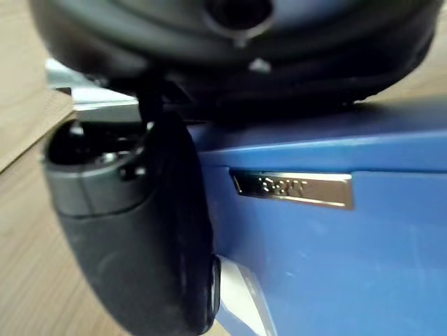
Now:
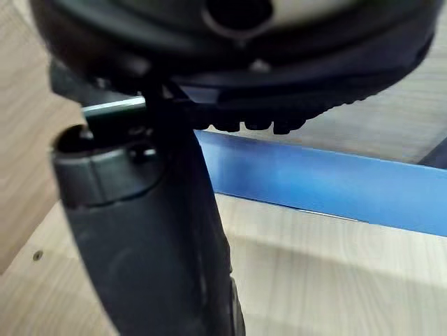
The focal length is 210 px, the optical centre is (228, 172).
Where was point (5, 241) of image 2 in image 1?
out of view
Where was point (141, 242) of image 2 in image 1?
on the gripper
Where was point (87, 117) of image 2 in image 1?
on the gripper
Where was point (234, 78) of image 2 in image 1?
on the gripper
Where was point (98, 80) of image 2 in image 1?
on the gripper
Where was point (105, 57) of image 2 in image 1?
on the gripper
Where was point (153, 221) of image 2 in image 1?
on the gripper
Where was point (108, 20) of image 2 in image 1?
on the gripper
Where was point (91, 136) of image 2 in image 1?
on the gripper
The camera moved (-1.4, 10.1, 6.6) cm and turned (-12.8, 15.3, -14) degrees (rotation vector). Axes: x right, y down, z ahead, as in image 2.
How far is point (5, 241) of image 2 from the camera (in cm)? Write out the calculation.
Match in image 1: out of view, so can't triangulate
Depth by eye ≈ 27.9 cm
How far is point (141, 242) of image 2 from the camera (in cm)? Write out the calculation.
Match in image 1: it moves with the camera, so can't triangulate
Depth by eye ≈ 5.0 cm
